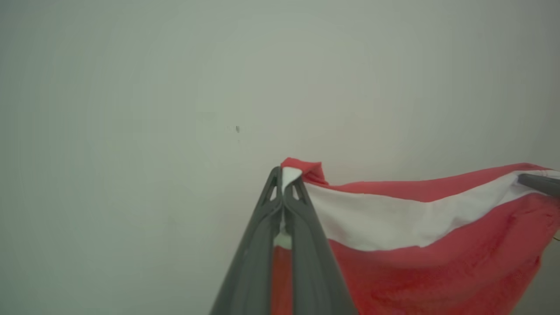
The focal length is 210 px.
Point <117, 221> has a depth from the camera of 239mm.
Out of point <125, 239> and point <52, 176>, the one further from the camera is point <125, 239>.
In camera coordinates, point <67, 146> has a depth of 204mm.
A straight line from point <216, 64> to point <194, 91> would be 40mm long.
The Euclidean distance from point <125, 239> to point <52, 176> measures 100mm.
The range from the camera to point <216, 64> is 237mm.
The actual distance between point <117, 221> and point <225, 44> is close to 239mm.
